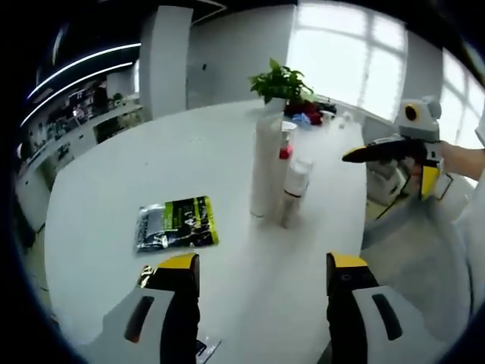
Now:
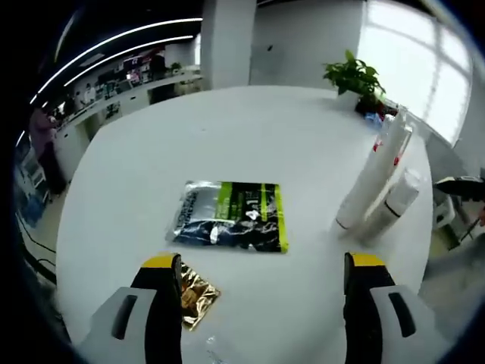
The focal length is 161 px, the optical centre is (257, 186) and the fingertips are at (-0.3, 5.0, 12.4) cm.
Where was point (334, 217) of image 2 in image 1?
[249, 210]
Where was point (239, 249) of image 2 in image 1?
[183, 247]
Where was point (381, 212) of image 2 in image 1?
[284, 197]
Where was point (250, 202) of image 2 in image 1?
[187, 213]
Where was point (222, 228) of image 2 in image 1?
[170, 235]
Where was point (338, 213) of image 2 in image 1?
[250, 206]
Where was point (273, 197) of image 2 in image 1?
[204, 206]
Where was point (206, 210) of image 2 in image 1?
[157, 225]
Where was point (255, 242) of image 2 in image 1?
[194, 240]
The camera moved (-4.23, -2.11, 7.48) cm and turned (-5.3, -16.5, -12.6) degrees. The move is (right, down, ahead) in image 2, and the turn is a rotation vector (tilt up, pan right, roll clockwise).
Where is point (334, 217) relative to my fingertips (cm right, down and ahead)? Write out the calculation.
In image 1: (249, 210)
Lens distortion: too large to triangulate
Estimated depth ≈ 22.8 cm
Right of the camera ≈ 12.1 cm
Down from the camera ≈ 4.7 cm
Offset = (right, down, depth) - fingertips = (12.1, 4.7, 22.8) - (-0.3, 5.0, 12.4) = (12.4, -0.3, 10.4) cm
Between the fingers? no
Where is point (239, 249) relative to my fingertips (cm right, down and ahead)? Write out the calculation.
In image 1: (183, 247)
Lens distortion: too large to triangulate
Estimated depth ≈ 18.5 cm
Right of the camera ≈ -2.2 cm
Down from the camera ≈ 7.6 cm
Offset = (right, down, depth) - fingertips = (-2.2, 7.6, 18.5) - (-0.3, 5.0, 12.4) = (-1.9, 2.6, 6.1) cm
Between the fingers? no
